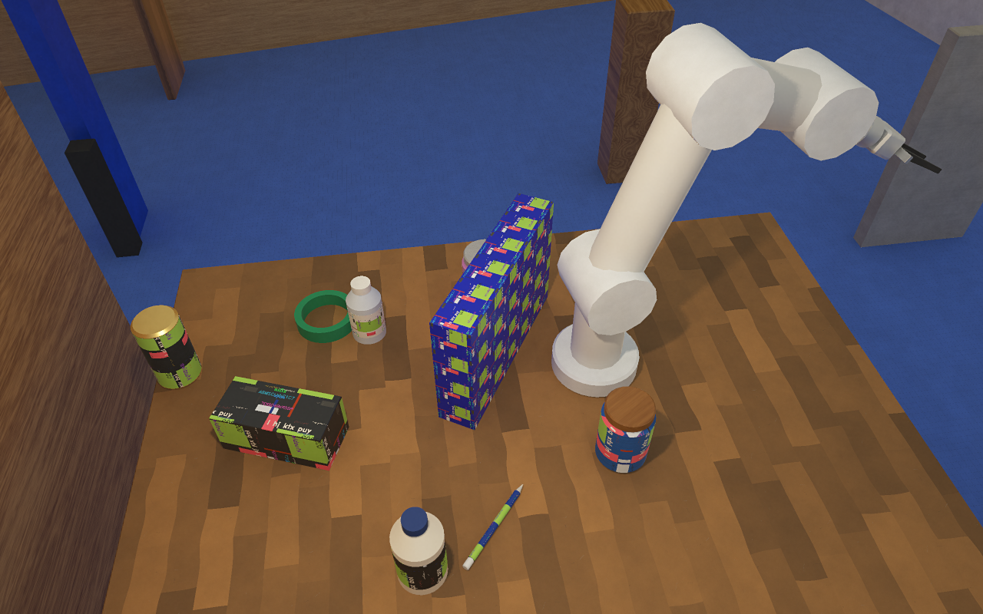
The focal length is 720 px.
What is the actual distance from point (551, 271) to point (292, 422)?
21.03 inches

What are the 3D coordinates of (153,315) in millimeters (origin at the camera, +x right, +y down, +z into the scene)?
(-487, 12, 1039)

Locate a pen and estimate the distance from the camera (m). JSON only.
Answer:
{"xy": [491, 529], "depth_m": 0.923}

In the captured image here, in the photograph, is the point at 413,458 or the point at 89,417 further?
the point at 89,417

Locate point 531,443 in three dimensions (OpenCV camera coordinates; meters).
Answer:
(0.057, 0.195, 1.024)

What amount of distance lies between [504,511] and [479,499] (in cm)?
4.1

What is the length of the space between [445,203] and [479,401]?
6.652 ft

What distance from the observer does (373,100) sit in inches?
139.79

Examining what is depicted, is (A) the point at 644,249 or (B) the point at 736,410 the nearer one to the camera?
(A) the point at 644,249

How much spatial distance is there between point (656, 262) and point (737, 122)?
50.9 centimetres

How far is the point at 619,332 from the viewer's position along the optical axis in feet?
3.274

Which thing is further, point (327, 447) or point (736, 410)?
point (736, 410)

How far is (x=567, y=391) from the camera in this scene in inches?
42.89

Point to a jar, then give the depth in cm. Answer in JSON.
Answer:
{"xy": [625, 429], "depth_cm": 91.8}

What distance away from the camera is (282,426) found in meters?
0.960

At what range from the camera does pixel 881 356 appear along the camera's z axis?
2362 mm

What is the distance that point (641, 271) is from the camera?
3.129 feet

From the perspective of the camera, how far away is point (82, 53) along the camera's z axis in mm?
3677

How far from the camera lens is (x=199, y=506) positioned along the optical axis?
3.143 feet
